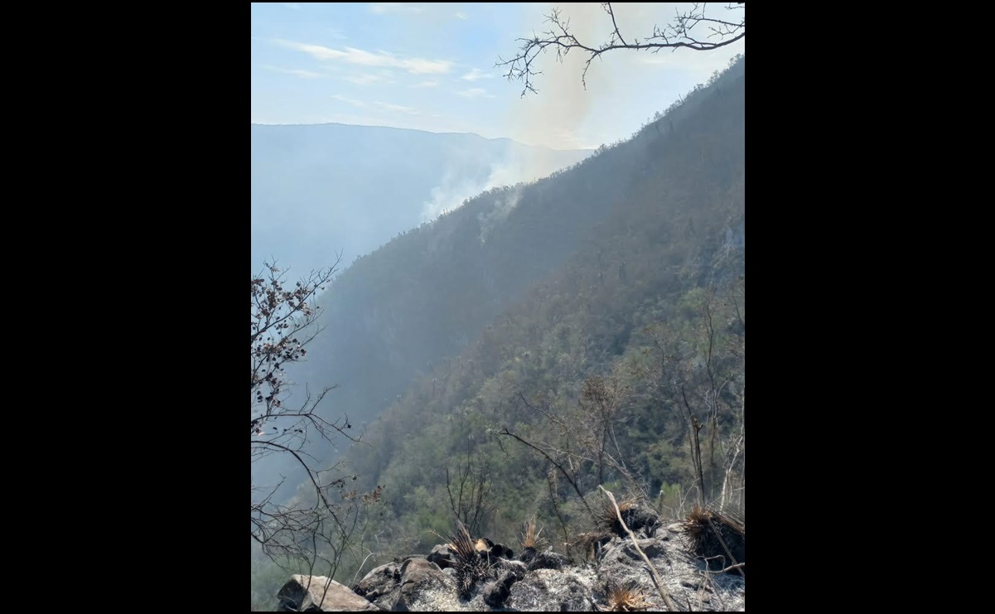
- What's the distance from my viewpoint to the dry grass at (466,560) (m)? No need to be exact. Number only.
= 4.2
